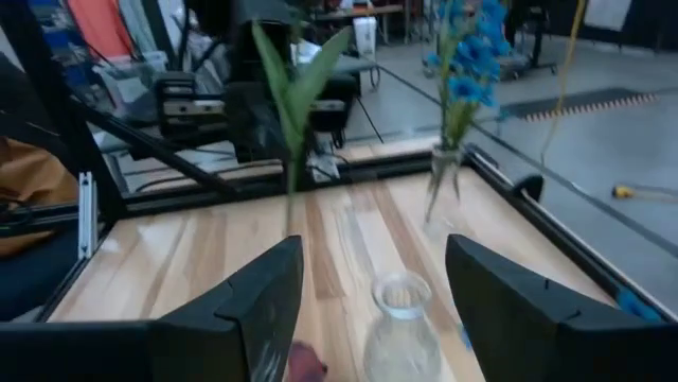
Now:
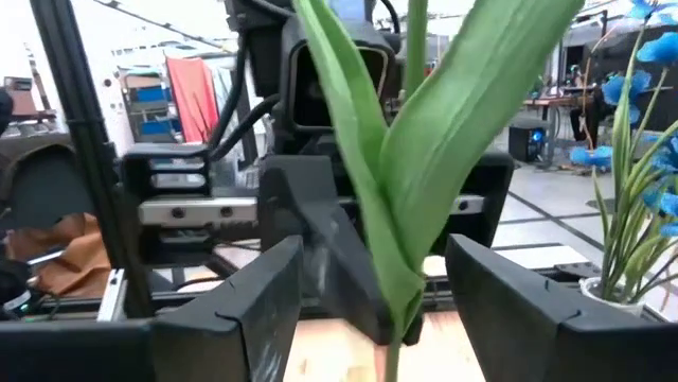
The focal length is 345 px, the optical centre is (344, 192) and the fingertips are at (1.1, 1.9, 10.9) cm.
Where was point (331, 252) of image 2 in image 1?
[266, 128]
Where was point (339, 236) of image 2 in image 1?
[270, 122]
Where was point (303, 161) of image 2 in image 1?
[249, 85]
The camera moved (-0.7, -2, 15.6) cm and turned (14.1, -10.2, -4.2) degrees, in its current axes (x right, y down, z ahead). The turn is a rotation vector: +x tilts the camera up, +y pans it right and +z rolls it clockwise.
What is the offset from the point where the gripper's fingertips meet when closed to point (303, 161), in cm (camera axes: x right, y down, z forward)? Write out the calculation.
In image 1: (249, 85)
Lens distortion: too large to triangulate
Estimated depth ~ 14.9 cm
Right of the camera = (x - centre x) * depth / focal length = (303 - 344) * 14.9 / 345 = -1.8 cm
Down from the camera = (y - centre y) * depth / focal length = (161 - 192) * 14.9 / 345 = -1.3 cm
From the fingertips = (right, down, depth) - fingertips = (-1.8, -1.3, 14.9) - (1.1, 1.9, 10.9) = (-2.9, -3.2, 4.0) cm
Is that point where the fingertips would close? no
